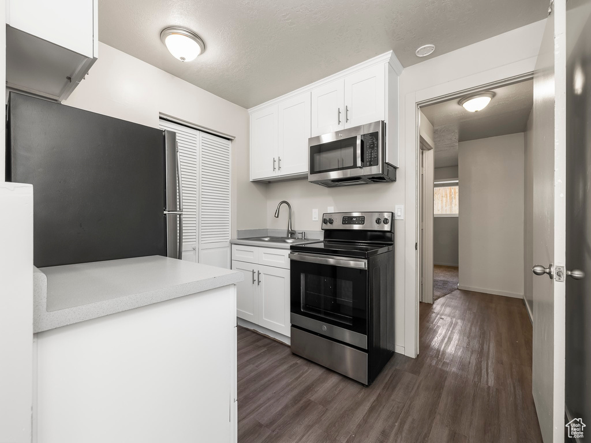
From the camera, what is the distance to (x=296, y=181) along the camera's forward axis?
3160 mm

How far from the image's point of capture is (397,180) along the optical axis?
2330 millimetres

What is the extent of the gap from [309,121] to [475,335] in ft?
8.65

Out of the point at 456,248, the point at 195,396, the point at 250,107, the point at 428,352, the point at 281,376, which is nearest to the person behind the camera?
the point at 195,396

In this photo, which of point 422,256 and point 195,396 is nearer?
point 195,396

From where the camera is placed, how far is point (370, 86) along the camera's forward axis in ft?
7.20

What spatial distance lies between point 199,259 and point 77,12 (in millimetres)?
2098

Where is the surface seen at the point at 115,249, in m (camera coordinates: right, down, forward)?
(-0.87, 0.14, 1.31)

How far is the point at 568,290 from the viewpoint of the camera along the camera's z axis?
1.42 meters

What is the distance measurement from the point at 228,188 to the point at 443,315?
2.91 m

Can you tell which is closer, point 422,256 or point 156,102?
point 156,102

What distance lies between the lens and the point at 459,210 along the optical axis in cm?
431

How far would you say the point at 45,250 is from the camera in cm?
109

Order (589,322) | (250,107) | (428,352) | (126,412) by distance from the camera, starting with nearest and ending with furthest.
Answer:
(126,412) < (589,322) < (428,352) < (250,107)

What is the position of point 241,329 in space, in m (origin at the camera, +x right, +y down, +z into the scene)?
(-0.56, 1.12, 2.80)

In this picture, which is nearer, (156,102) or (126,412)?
(126,412)

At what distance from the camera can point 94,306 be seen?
648mm

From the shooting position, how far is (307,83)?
103 inches

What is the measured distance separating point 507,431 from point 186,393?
171 centimetres

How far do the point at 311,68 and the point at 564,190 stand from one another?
2.00 metres

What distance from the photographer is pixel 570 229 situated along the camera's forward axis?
1408mm

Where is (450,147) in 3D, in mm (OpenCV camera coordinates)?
(2753, -1318, 4781)

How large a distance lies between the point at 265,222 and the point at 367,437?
2.45m
